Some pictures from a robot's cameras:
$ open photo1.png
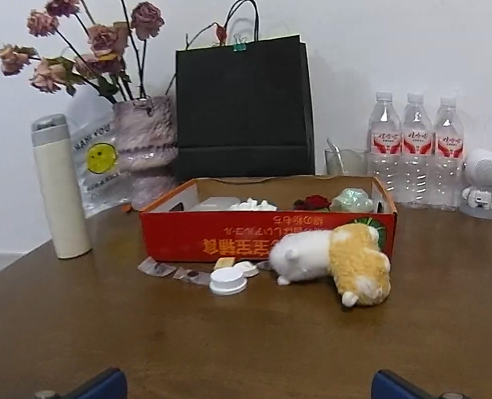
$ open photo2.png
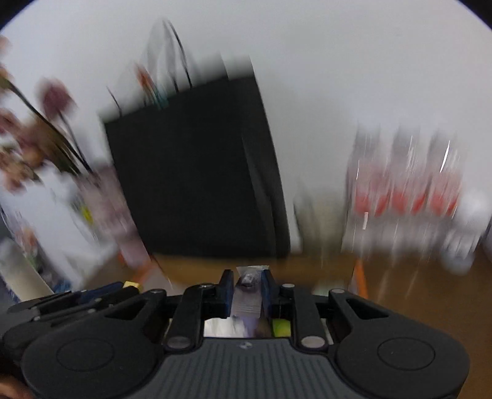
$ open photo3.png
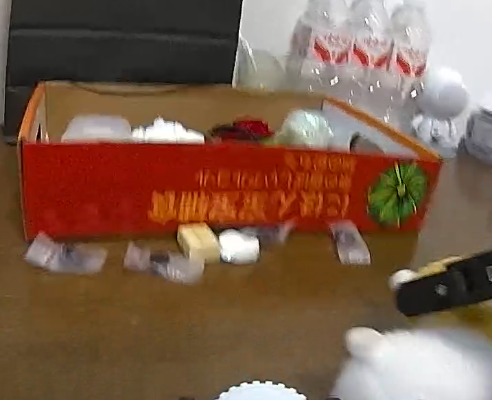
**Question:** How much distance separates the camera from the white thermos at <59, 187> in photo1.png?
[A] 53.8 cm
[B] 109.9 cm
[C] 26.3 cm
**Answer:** [A] 53.8 cm

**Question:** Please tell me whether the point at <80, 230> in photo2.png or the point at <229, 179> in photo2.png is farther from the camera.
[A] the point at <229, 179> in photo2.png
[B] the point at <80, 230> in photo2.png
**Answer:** [B] the point at <80, 230> in photo2.png

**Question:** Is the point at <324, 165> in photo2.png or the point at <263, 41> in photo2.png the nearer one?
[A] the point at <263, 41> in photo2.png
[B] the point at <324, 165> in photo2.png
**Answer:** [A] the point at <263, 41> in photo2.png

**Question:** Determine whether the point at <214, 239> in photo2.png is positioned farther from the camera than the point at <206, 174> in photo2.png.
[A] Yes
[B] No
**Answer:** [A] Yes

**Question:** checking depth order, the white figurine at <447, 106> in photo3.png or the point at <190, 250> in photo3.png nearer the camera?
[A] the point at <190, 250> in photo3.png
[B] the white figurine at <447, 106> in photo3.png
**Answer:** [A] the point at <190, 250> in photo3.png

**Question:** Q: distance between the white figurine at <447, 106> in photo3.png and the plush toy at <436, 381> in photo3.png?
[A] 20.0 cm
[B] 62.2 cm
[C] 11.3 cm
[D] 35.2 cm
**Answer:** [B] 62.2 cm

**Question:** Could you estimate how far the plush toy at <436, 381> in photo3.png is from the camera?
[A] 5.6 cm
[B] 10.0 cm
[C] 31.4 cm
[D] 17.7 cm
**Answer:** [D] 17.7 cm

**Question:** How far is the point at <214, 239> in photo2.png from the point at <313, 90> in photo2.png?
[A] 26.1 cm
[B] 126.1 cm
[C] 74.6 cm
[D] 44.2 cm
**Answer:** [A] 26.1 cm

